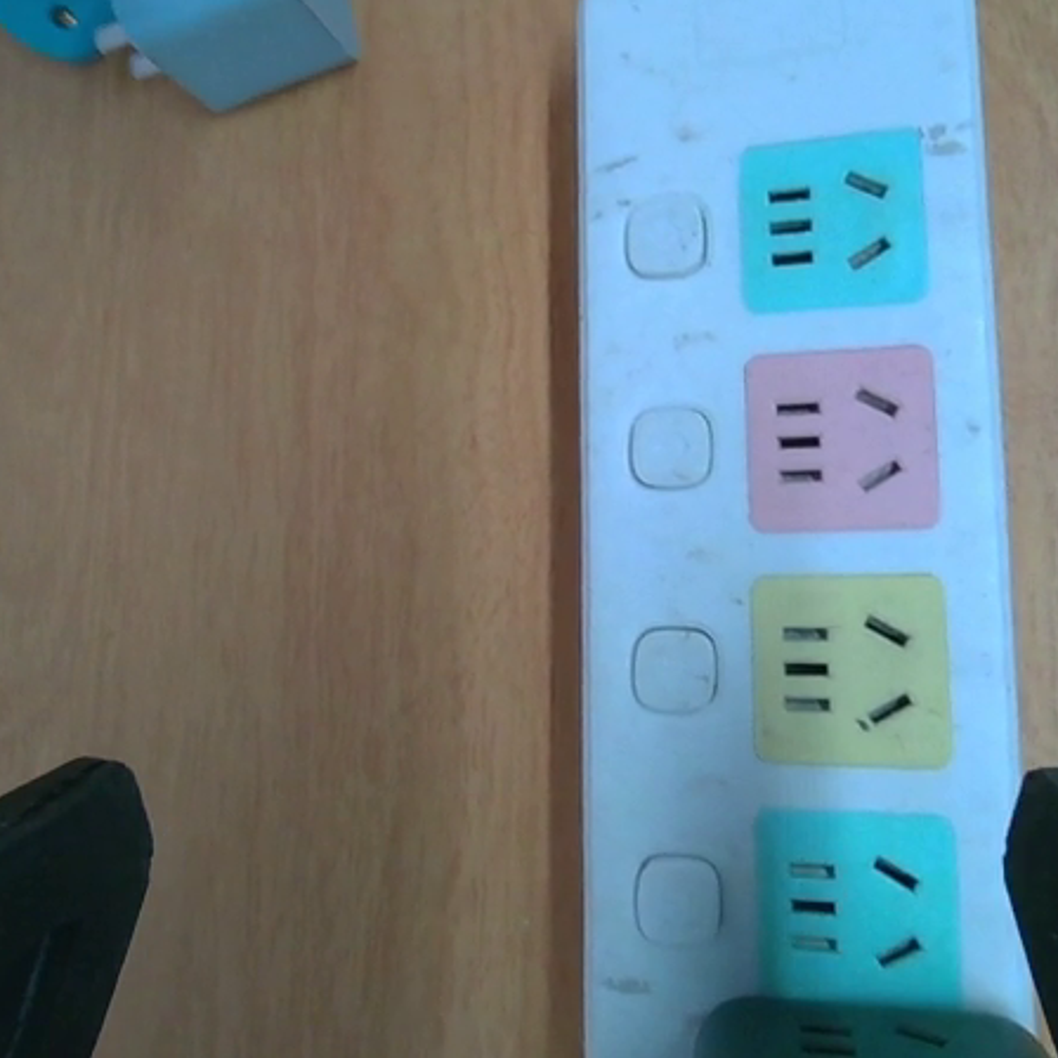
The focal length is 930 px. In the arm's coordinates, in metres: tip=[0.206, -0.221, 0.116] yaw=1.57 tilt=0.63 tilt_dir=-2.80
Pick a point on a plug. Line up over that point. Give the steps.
Plug: at (239, 12)
Going straight down, the gripper lands at: (680, 727)
Error right in the image ≈ -0.100 m
Error up in the image ≈ 0.156 m
Image right, in the arm's axes = (cos(yaw), sin(yaw)) = (cos(1.57), sin(1.57)) = (0.001, 1.000)
Image up, in the arm's axes = (-sin(yaw), cos(yaw)) = (-1.000, 0.001)
Move = error right × image right + error up × image up = -0.100 × (0.001, 1.000) + 0.156 × (-1.000, 0.001) = (-0.156, -0.100) m
New position = tip + move = (0.206, -0.221) + (-0.156, -0.100) = (0.050, -0.321) m
Length of the move = √((-0.156)² + (-0.100)²) = 0.185 m
Already lined up (within 0.02 m)? 0.185 ≥ 0.02, so no
